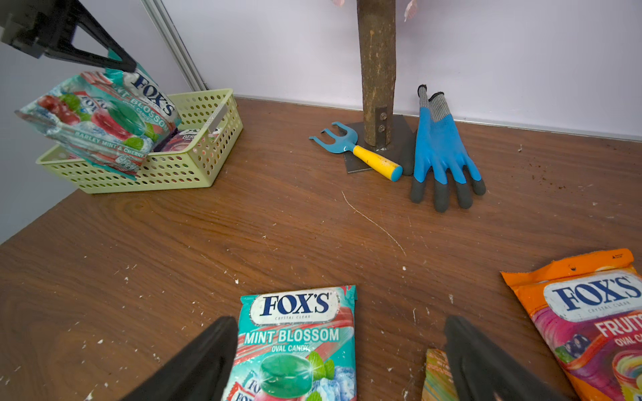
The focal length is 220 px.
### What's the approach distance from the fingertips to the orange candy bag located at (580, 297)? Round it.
Roughly 10 centimetres.

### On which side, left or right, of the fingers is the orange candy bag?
Right.

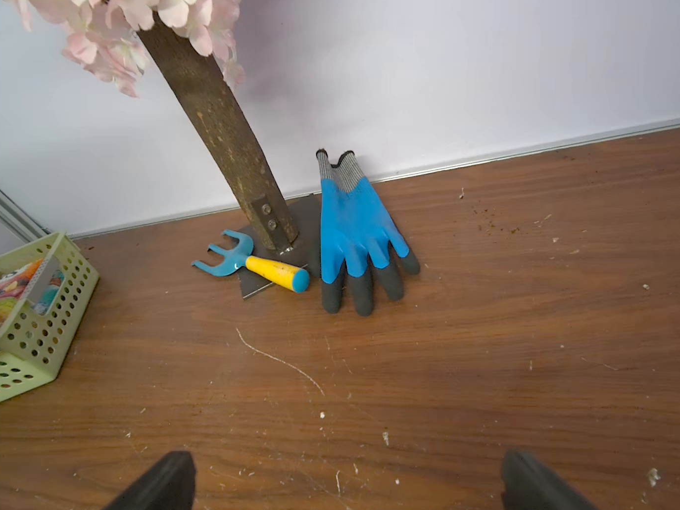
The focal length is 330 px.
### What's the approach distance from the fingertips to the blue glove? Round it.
Roughly 32 centimetres.

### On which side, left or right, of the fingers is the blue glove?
Right.

